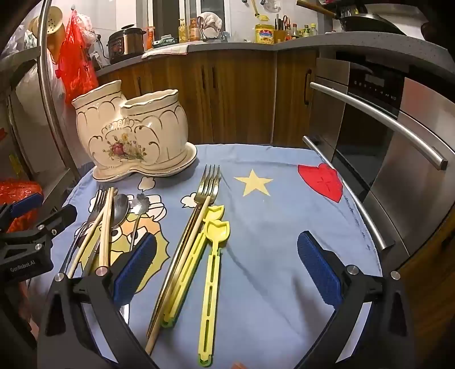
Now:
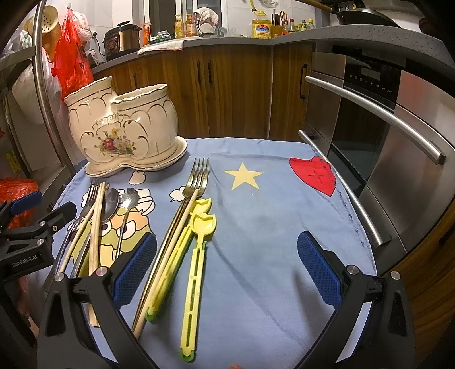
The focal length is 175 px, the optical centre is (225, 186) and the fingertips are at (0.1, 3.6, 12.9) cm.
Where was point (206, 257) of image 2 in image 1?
[221, 263]
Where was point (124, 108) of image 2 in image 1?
[134, 113]
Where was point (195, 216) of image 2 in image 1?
[209, 222]
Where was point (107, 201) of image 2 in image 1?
[116, 206]
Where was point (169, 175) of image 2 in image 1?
[180, 181]
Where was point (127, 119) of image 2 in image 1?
[138, 124]
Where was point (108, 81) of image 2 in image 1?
[117, 84]
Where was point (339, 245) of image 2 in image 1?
[347, 250]
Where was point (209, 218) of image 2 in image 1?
[223, 225]
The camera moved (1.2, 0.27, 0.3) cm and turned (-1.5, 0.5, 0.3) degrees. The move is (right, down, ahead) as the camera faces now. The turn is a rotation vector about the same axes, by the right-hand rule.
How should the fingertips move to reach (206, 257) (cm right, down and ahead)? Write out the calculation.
Match in image 1: (221, 263)
Lens distortion: small
Corrected for the turn = (221, 263) rotated by (1.5, -0.5, -0.3) degrees = (220, 258)
Shift in x = 220 - 206 = 14 px
Pixels from centre = 220 - 225 = -5 px
Depth = (focal length · move right - pixels from centre · move ahead) / shift = (175 · 1.2 - (-5) · 0.3) / 14 = (210 - (-1.5)) / 14 = 211.5 / 14 = 15.1 cm
Right of the camera ≈ -1.7 cm
Down from the camera ≈ 6.5 cm
From the fingertips = (right, down, depth) - fingertips = (-1.7, 6.5, 15.1) - (0.1, 3.6, 12.9) = (-1.8, 2.9, 2.2) cm
Would closing now pinch that exact spot? no
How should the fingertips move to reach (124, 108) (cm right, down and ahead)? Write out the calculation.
Match in image 1: (134, 113)
Lens distortion: too large to triangulate
Depth ≈ 16.7 cm
Right of the camera ≈ -12.0 cm
Down from the camera ≈ -9.2 cm
From the fingertips = (right, down, depth) - fingertips = (-12.0, -9.2, 16.7) - (0.1, 3.6, 12.9) = (-12.1, -12.8, 3.8) cm
Would closing now pinch that exact spot? no
